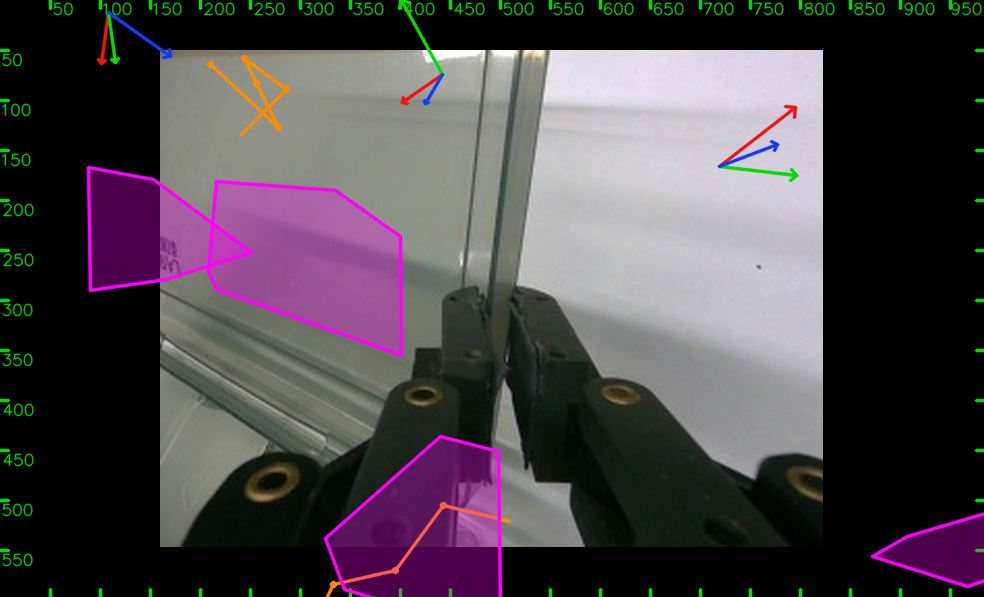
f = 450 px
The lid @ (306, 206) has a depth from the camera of 15.1 centimeters.
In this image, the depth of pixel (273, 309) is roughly 16.4 centimeters.
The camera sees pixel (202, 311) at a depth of 17.6 centimeters.
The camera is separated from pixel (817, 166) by 15.5 centimeters.
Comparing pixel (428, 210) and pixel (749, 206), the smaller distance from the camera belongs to pixel (428, 210).
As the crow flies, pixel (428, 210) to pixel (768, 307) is 10.7 centimeters.
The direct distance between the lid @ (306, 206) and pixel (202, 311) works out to 7.1 centimeters.
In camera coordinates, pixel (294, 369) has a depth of 16.3 centimeters.
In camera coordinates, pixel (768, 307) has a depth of 14.3 centimeters.
